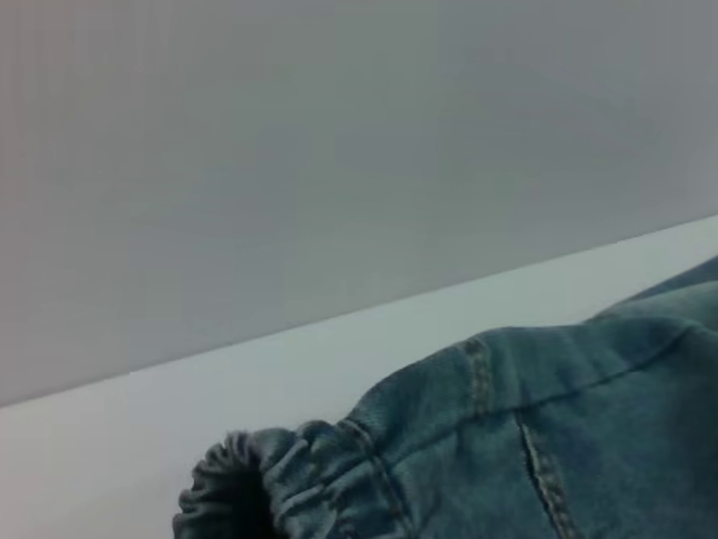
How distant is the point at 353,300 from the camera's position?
0.457 meters

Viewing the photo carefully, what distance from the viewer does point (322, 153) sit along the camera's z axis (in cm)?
40.5

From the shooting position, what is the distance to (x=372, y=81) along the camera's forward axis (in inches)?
15.83

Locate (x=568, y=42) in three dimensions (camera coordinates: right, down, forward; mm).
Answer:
(97, -105, 458)

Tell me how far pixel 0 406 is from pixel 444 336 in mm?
192

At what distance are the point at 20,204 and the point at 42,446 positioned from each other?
9.0 cm

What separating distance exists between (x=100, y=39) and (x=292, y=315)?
0.161m

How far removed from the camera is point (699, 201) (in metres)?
0.582

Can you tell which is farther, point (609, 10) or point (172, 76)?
point (609, 10)

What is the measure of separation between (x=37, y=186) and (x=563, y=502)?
0.704 ft

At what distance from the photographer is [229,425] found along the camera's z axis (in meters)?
0.377

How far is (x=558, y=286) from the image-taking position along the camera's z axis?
1.638ft

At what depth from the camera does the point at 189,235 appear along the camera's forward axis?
387 mm

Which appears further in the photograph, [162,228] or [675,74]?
[675,74]

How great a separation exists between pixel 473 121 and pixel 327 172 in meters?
0.078

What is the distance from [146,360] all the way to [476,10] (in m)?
0.202

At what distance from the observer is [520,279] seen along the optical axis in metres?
0.503

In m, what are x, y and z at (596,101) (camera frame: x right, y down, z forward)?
(0.117, -0.083, 0.489)

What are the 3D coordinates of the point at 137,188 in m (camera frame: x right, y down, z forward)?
(-0.083, -0.030, 0.364)

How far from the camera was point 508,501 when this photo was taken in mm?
344
